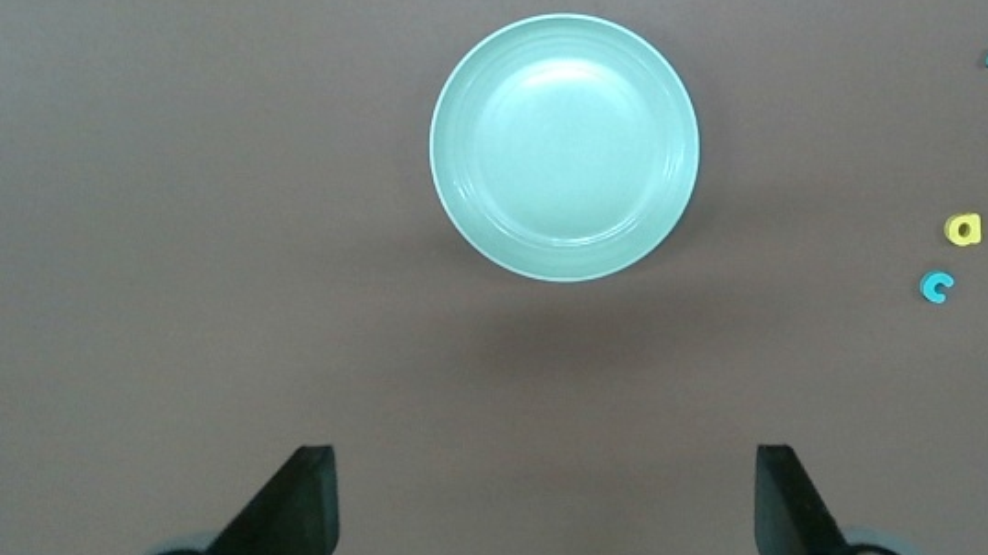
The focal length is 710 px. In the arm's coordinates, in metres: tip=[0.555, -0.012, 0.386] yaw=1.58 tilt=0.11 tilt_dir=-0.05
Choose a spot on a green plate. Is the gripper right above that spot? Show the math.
Green plate: pixel (564, 149)
Where the gripper would land: (583, 176)
Error right in the picture ≈ -0.014 m
Error up in the picture ≈ 0.020 m
Picture right, in the arm's axes = (cos(yaw), sin(yaw)) = (cos(1.58), sin(1.58)) = (-0.009, 1.000)
Picture up, in the arm's axes = (-sin(yaw), cos(yaw)) = (-1.000, -0.009)
Move = error right * picture right + error up * picture up = -0.014 * (-0.009, 1.000) + 0.020 * (-1.000, -0.009) = (-0.020, -0.014) m
Target = tip + move = (0.555, -0.012) + (-0.020, -0.014) = (0.535, -0.026) m
Length of the move = sqrt((-0.020)^2 + (-0.014)^2) = 0.024 m
Lined up (within 0.02 m)? 0.024 >= 0.02, so no
